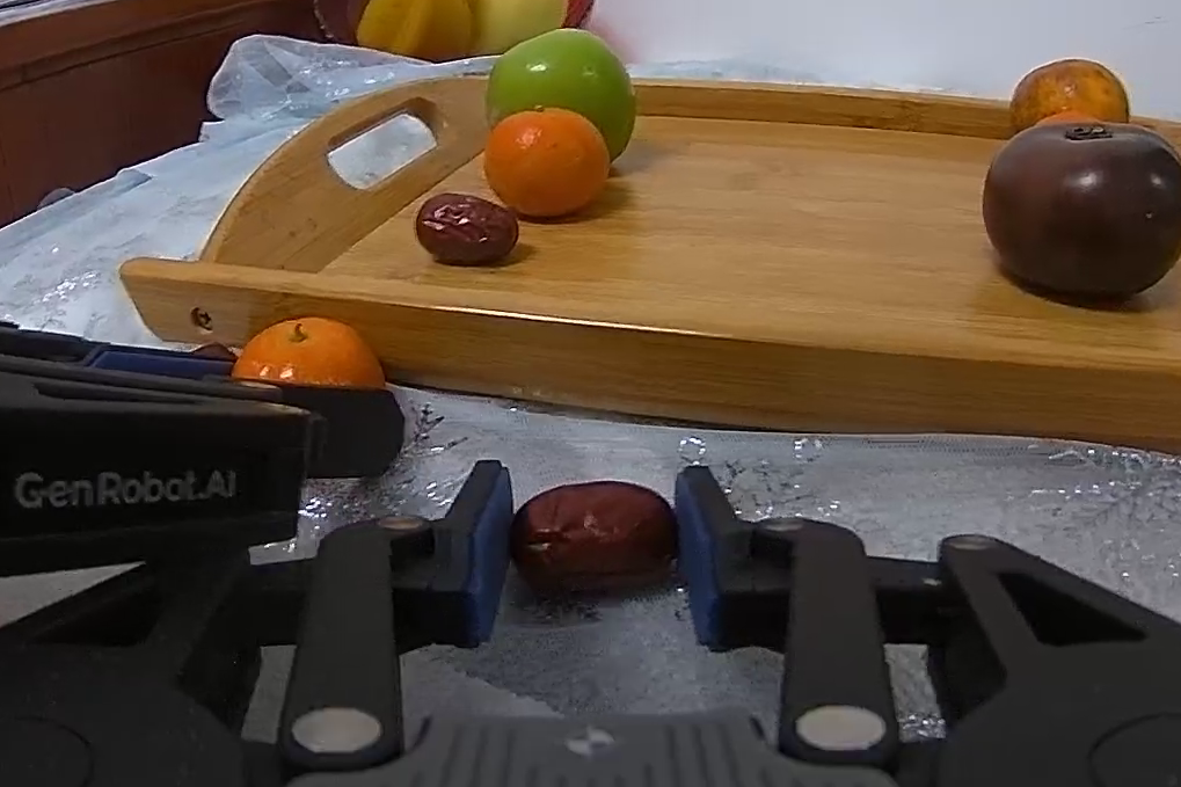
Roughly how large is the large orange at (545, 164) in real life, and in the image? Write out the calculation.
Real size ≈ 4.2 cm
Edges: (485, 164), (610, 164)
Apparent size = 610 - 485 = 125 px
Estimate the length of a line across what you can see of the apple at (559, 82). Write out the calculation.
Real size ≈ 5.6 cm
Edges: (495, 64), (635, 105)
Apparent size = sqrt((635 - 495)^2 + (105 - 64)^2) = 146 px
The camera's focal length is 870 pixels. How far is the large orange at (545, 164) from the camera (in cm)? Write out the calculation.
Depth = focal length * real size / apparent size = 870 * 4.2 / 125 = 29.2 cm
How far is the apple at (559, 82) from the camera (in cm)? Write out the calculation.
Depth = focal length * real size / apparent size = 870 * 5.6 / 146 = 33.4 cm
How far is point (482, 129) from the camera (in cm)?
38.6
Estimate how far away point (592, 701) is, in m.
0.13
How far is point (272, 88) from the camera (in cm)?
50.9
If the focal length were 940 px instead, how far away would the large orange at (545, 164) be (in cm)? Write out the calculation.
Depth = focal length * real size / apparent size = 940 * 4.2 / 125 = 31.6 cm
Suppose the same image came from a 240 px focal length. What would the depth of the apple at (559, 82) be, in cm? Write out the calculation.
Depth = focal length * real size / apparent size = 240 * 5.6 / 146 = 9.2 cm
